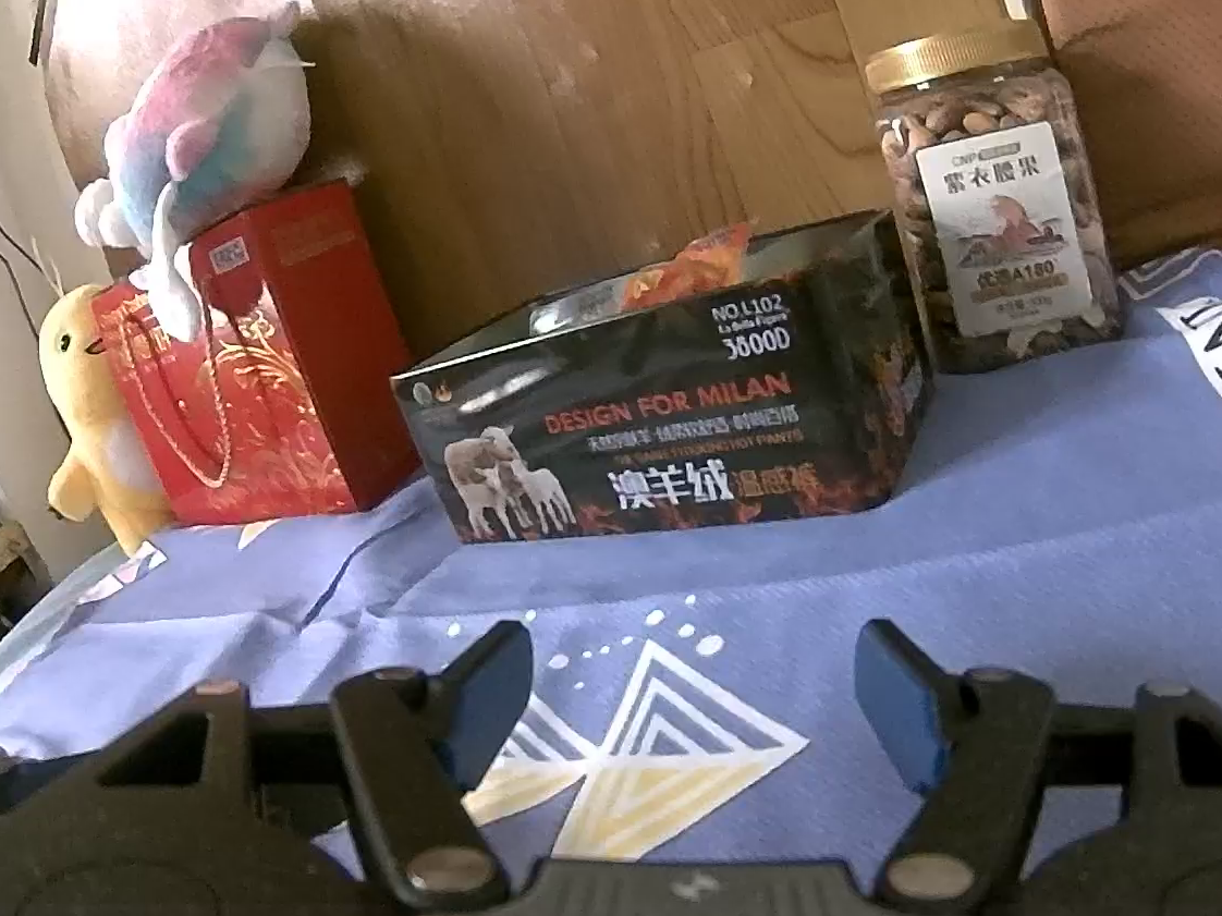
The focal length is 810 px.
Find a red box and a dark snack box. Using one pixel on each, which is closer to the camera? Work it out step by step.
Red box: at (272, 416), depth ≈ 45.4 cm
Dark snack box: at (768, 397), depth ≈ 26.6 cm
Comparison: 26.6 < 45.4
Answer: dark snack box
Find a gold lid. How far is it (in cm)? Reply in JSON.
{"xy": [931, 57], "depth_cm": 32.3}
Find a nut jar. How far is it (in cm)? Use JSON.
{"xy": [980, 131], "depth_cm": 31.9}
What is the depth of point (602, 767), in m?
0.194
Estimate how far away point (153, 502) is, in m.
0.537
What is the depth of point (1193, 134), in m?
0.351
